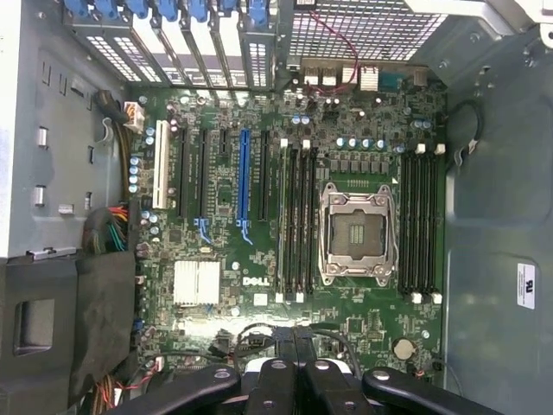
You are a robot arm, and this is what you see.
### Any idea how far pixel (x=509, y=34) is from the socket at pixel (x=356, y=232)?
199mm or so.

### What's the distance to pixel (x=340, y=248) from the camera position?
That's 345mm.

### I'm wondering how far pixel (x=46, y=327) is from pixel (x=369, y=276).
Around 272mm.

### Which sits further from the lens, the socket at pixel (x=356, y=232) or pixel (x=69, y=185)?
That's the socket at pixel (x=356, y=232).

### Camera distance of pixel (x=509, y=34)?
Estimated at 220mm.

